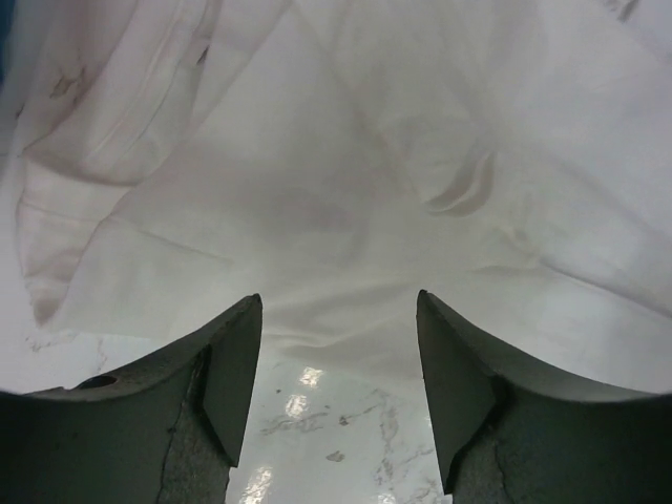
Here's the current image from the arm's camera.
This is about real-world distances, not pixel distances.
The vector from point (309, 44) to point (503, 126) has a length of 10.9 cm.
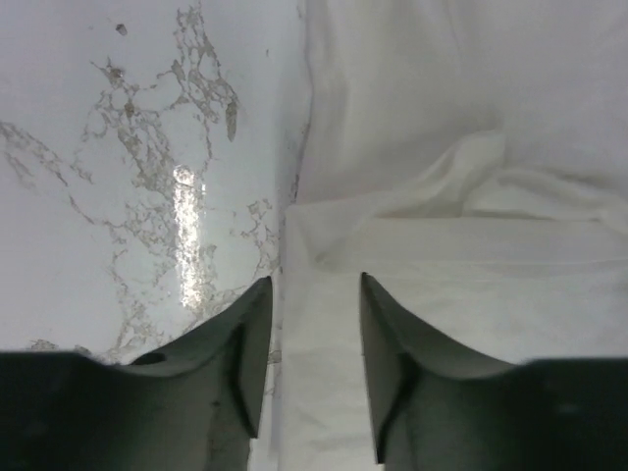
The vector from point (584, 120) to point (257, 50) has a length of 17.9 cm.
